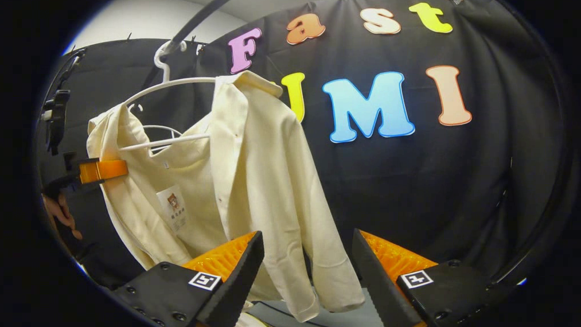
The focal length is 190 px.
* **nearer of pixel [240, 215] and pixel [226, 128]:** pixel [226, 128]
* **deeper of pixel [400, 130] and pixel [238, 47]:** pixel [238, 47]
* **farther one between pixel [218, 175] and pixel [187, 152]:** pixel [187, 152]
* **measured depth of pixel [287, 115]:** 0.248 meters
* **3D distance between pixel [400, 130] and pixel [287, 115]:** 0.592 meters
